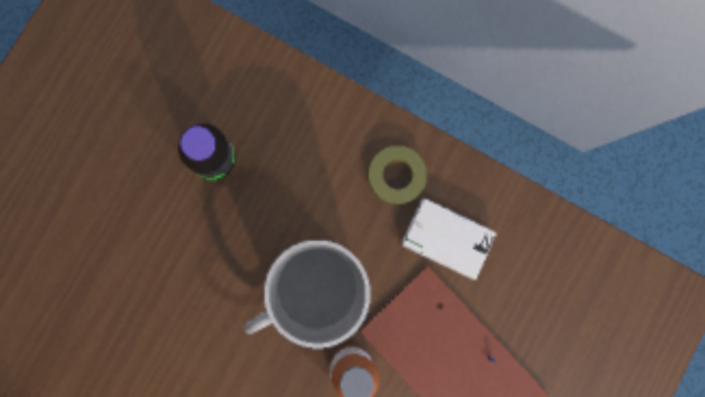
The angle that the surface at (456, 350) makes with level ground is 0°.
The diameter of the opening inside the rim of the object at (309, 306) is 8.9 centimetres.
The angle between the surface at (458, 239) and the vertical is 90°.
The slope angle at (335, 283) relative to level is 0°.
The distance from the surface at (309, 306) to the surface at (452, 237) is 16.6 centimetres.
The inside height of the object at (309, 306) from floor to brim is 11.6 centimetres.
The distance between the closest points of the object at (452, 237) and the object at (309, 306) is 5.4 centimetres.
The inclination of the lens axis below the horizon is 85°.
